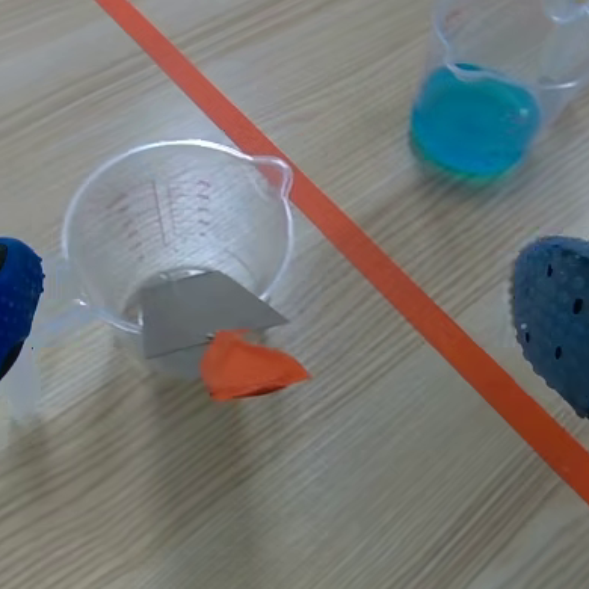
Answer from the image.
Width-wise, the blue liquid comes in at 6.8 centimeters.
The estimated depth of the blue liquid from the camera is 33.6 centimeters.
